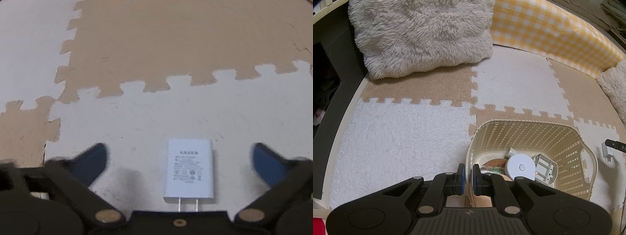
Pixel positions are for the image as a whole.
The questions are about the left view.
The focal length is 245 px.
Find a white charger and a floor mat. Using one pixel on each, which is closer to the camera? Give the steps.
White charger: at (189, 171), depth ≈ 16.8 cm
Floor mat: at (209, 113), depth ≈ 22.4 cm
Depths: 16.8 < 22.4
Closer to the camera: white charger
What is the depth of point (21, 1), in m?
0.378
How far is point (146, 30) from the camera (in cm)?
29.9
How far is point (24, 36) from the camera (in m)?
0.311
